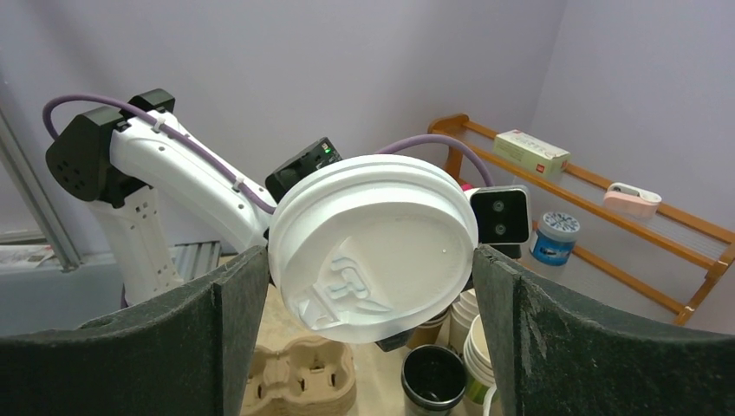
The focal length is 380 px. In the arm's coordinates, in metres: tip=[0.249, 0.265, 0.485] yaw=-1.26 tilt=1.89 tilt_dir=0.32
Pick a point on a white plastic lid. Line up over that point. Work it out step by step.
White plastic lid: pixel (374, 233)
Going straight down, the gripper lands at: (370, 252)
Gap right in the picture ≈ 0.001 m
Gap up in the picture ≈ -0.003 m
Picture right, in the arm's axes = (cos(yaw), sin(yaw)) = (cos(-1.26), sin(-1.26)) = (0.306, -0.952)
Picture up, in the arm's axes = (-sin(yaw), cos(yaw)) = (0.952, 0.306)
Move = gap right × picture right + gap up × picture up = 0.001 × (0.306, -0.952) + (-0.003) × (0.952, 0.306) = (-0.003, -0.002) m
Goal = tip + move = (0.249, 0.265) + (-0.003, -0.002) = (0.246, 0.263) m
Distance to move = √((-0.003)² + (-0.002)²) = 0.004 m
Lined up already (within 0.02 m)? 0.004 < 0.02, so yes
